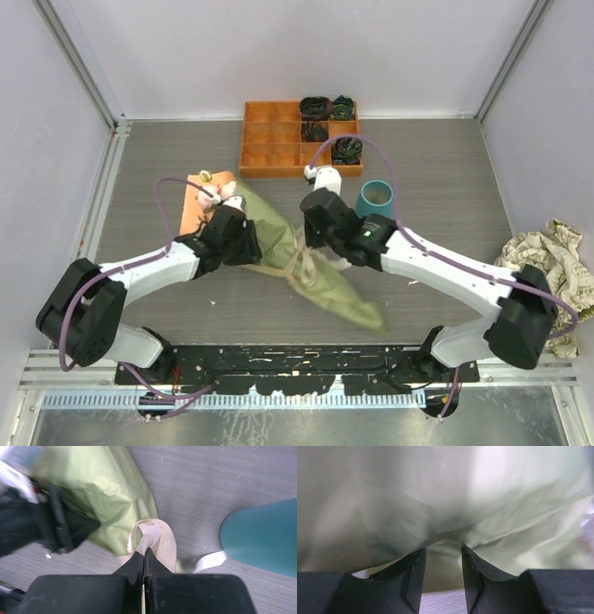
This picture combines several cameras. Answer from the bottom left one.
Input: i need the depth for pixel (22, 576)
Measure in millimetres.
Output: Around 360 millimetres
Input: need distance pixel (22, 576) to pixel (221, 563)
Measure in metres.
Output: Around 0.448 metres
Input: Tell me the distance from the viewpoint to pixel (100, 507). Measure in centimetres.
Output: Around 26.0 centimetres
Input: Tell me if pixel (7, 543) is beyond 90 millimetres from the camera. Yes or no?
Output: Yes
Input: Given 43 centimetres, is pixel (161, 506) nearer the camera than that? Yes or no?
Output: Yes
